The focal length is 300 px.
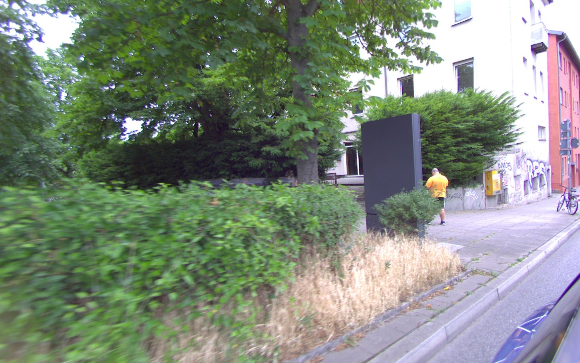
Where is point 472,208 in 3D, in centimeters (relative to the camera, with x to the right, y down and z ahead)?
(760, 120, 1222)

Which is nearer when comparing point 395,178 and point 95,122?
point 395,178

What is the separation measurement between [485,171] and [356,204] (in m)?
11.9

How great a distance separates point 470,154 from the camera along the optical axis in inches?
483

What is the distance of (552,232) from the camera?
24.8 ft

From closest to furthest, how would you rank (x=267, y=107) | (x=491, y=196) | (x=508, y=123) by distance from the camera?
(x=267, y=107) < (x=508, y=123) < (x=491, y=196)

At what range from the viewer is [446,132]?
10.8 metres

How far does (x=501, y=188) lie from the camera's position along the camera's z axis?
41.9ft

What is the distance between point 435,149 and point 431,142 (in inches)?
11.1

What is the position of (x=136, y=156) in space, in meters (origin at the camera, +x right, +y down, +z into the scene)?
(-6.13, -0.85, 12.28)

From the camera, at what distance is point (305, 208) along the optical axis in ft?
32.8

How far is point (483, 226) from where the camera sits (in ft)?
27.7

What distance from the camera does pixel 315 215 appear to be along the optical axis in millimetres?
10790

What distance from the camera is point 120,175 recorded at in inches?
546

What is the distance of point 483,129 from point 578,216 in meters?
4.22

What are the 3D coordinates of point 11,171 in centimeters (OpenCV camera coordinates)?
(-1558, -33, 1700)

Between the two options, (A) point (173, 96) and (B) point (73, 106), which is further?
(B) point (73, 106)

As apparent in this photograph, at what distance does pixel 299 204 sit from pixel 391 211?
5698 millimetres

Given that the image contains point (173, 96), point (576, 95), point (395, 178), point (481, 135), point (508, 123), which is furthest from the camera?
point (576, 95)

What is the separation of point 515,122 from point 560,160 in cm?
1544

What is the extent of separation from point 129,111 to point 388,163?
28.1 ft

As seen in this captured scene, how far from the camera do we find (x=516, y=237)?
6.90 metres

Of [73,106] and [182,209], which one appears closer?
[73,106]
